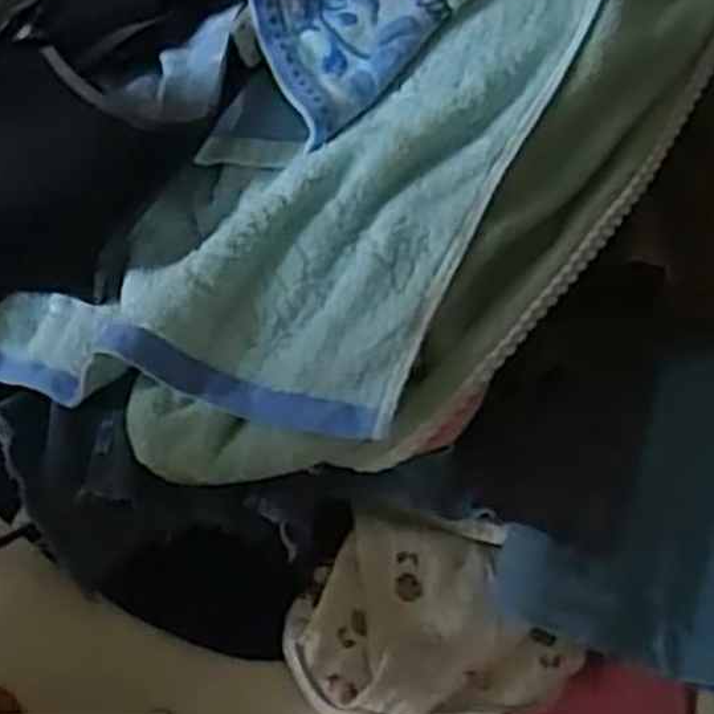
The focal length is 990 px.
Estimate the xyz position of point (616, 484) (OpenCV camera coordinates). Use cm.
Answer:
(13.3, 6.7, 54.8)

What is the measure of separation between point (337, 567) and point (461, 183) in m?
0.206

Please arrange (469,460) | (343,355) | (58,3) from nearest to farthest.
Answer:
(343,355), (469,460), (58,3)

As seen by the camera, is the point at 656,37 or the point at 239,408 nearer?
the point at 239,408

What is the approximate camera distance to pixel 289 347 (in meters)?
0.493

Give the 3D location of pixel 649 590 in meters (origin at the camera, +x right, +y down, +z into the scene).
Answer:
(0.147, 0.120, 0.541)

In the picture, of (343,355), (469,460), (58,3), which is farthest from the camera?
(58,3)

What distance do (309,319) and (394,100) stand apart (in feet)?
0.447

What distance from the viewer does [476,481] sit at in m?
0.531

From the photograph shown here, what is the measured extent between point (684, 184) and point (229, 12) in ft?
0.890

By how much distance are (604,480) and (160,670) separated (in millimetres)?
254

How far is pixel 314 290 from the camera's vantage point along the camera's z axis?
0.498 meters

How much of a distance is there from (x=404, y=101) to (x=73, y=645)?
341mm

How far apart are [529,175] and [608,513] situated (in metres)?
0.180

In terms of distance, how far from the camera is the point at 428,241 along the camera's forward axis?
1.639 ft

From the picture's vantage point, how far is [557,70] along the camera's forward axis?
0.541 metres

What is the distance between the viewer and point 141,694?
1.671 ft

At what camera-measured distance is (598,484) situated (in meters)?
0.547

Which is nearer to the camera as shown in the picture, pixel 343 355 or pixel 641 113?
pixel 343 355

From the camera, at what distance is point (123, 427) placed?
19.95 inches

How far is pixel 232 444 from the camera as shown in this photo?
1.589 feet

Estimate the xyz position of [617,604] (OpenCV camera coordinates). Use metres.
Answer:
(0.130, 0.126, 0.535)

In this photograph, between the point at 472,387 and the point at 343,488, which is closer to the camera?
the point at 472,387
